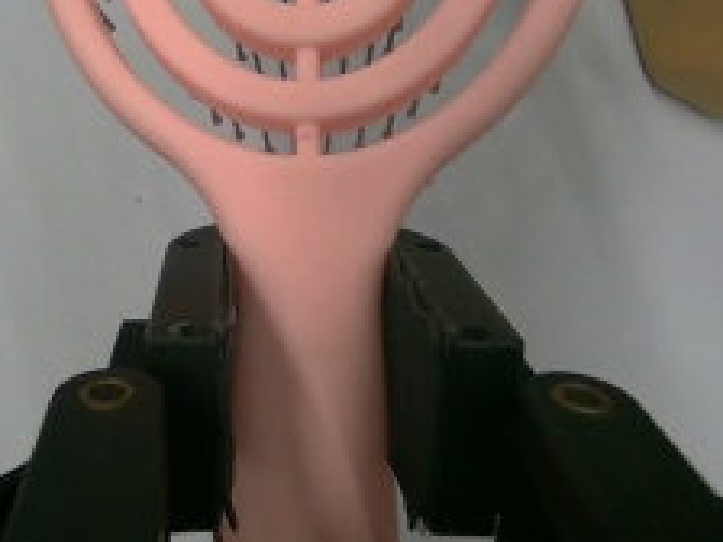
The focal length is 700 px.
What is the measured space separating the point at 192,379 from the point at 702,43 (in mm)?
159

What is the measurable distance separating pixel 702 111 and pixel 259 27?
0.496 feet

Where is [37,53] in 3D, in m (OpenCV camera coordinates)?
(-0.087, -0.059, 0.174)

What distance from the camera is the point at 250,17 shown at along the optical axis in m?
0.086

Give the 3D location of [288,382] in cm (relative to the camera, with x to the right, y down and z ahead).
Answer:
(-0.9, 1.3, 8.6)

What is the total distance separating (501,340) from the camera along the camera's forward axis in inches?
2.90

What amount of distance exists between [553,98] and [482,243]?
45mm

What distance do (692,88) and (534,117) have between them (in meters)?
0.038

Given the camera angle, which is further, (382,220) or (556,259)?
(556,259)

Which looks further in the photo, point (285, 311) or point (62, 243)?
point (62, 243)

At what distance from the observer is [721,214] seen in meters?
0.198

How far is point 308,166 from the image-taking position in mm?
87

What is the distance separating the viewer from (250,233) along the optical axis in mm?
88

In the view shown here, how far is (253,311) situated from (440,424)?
2.7cm

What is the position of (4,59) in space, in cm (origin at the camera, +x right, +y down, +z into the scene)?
(-9.5, -5.7, 17.2)

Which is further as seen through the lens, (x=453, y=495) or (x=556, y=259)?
(x=556, y=259)

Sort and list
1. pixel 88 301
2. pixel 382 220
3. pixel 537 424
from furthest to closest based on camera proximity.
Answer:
pixel 88 301 > pixel 382 220 > pixel 537 424

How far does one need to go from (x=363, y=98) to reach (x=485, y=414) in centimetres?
3.9

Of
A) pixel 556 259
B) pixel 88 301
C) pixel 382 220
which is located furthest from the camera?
pixel 556 259

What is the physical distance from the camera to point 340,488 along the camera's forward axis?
0.084 meters

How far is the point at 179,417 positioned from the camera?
70mm

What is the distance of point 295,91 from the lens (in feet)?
0.282

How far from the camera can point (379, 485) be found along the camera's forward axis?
0.286 feet
